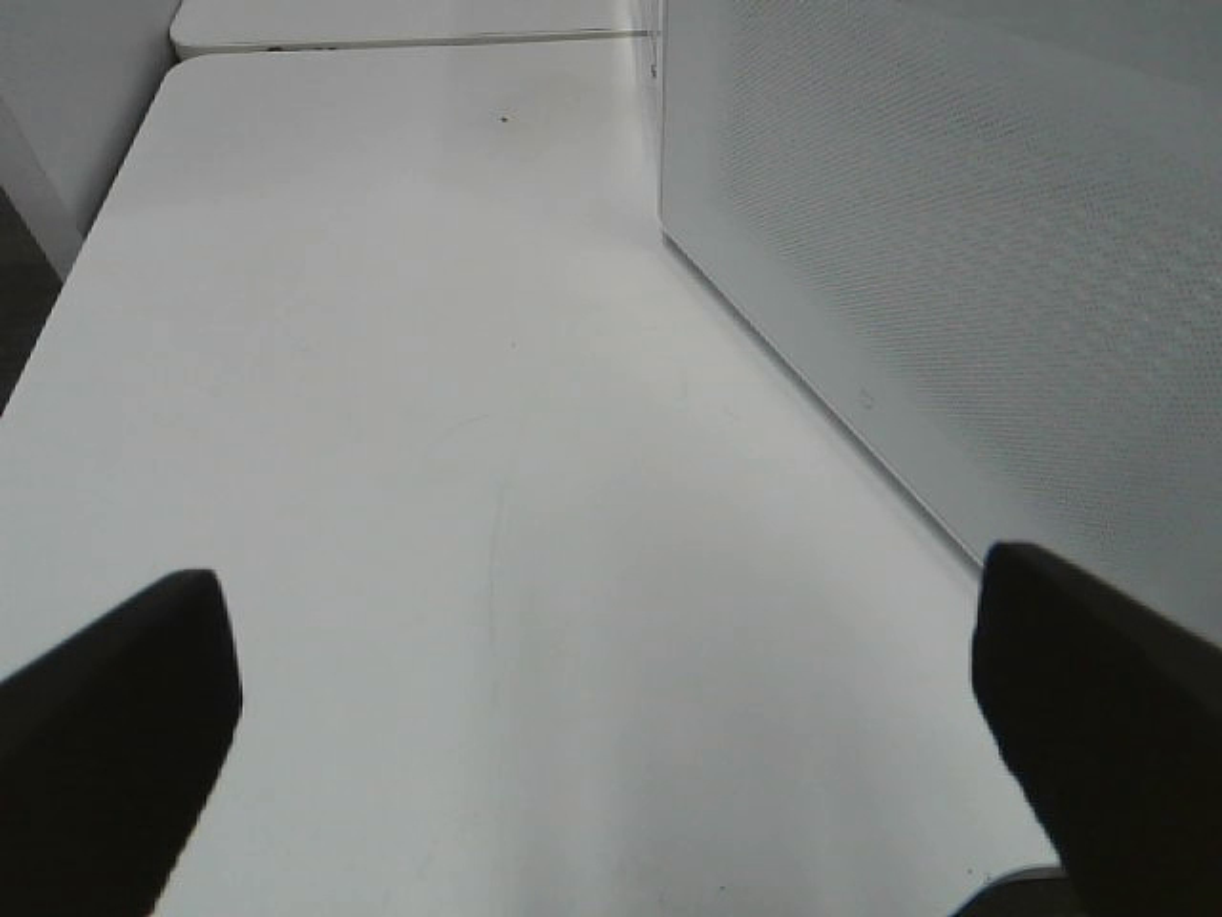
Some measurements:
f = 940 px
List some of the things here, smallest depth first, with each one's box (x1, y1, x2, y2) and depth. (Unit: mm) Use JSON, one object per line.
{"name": "gray partition panel", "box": [663, 0, 1222, 638], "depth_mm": 322}
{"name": "gray partition panel", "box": [0, 0, 178, 277], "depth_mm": 580}

